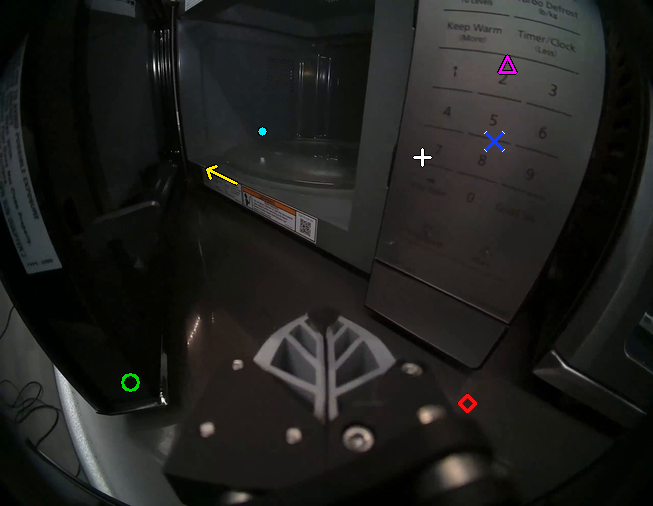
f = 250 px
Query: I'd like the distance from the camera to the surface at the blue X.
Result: about 96 mm
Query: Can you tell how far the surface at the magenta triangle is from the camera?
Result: about 80 mm
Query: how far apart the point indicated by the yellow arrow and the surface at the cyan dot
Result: about 180 mm
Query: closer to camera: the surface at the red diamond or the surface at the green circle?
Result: the surface at the green circle
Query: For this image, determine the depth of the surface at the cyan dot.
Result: about 495 mm
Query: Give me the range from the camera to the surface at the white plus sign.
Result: about 120 mm
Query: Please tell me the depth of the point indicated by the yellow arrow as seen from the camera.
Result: about 369 mm
